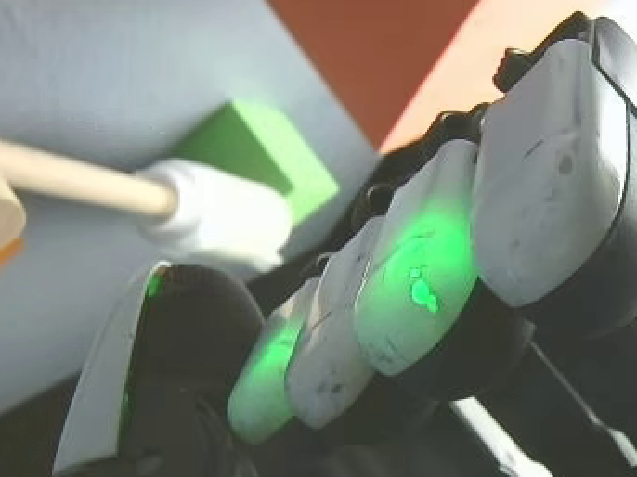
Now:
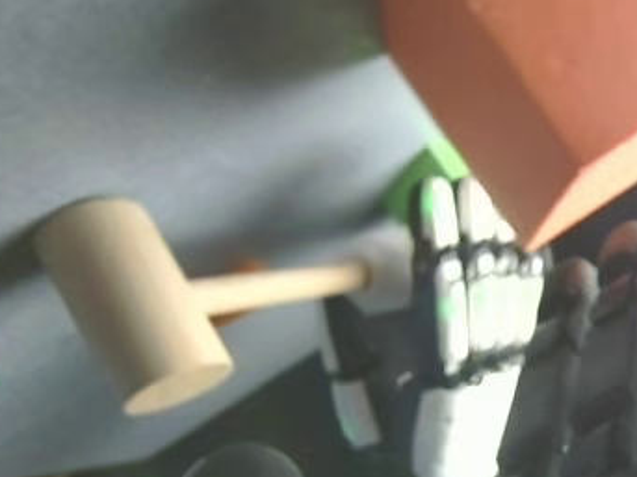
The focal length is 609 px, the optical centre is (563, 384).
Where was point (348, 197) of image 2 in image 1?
[133, 138]
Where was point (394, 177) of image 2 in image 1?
[191, 126]
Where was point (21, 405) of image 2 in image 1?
out of view
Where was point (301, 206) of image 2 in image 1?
[80, 129]
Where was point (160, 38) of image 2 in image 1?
out of view
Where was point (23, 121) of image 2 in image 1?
out of view
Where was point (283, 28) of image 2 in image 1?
out of view
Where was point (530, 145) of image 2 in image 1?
out of view
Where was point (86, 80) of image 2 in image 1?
out of view
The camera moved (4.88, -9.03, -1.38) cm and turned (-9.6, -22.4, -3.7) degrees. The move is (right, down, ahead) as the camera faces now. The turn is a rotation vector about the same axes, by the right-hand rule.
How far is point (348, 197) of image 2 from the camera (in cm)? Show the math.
Same point in image 1: (133, 138)
Lens distortion: small
Corrected for the turn = (133, 138) rotated by (9.6, 22.4, 3.7) degrees = (422, 45)
Disparity in y = 45 - 197 = -152 px
Pixels from centre = 45 - 384 = -339 px
Depth = (focal length * move down - pixels from centre * move ahead) / disparity = (609 * (-9.03) - (-339) * (-1.38)) / (-152) = (-5499.27 - 467.82) / (-152) = -5967.09 / (-152) = 39.3 cm
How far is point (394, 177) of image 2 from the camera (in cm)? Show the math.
Same point in image 1: (191, 126)
Lens distortion: small
Corrected for the turn = (191, 126) rotated by (9.6, 22.4, 3.7) degrees = (468, 27)
Disparity in y = 27 - 177 = -150 px
Pixels from centre = 27 - 384 = -357 px
Depth = (focal length * move down - pixels from centre * move ahead) / disparity = (609 * (-9.03) - (-357) * (-1.38)) / (-150) = (-5499.27 - 492.66) / (-150) = -5991.93 / (-150) = 39.9 cm
